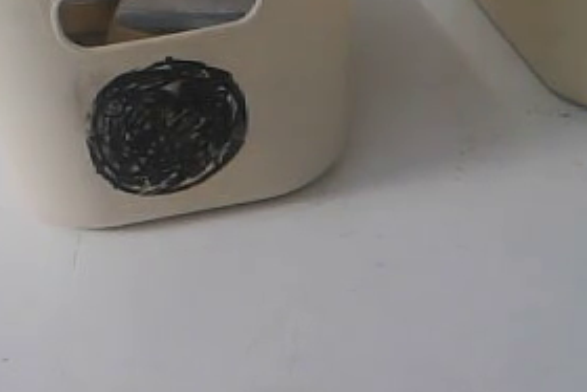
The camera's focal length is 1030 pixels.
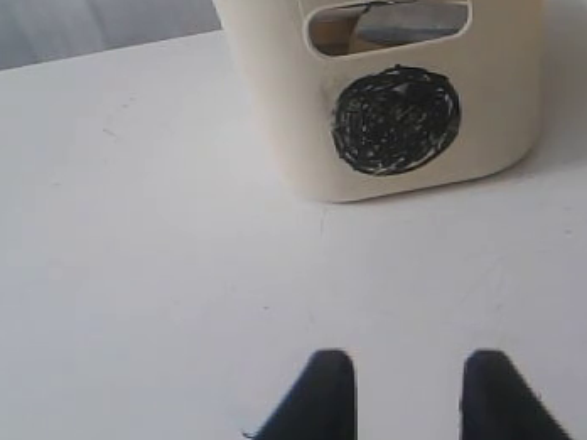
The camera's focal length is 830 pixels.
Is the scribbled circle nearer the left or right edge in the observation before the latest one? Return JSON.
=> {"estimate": "left"}
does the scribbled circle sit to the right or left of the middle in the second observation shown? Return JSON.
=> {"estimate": "right"}
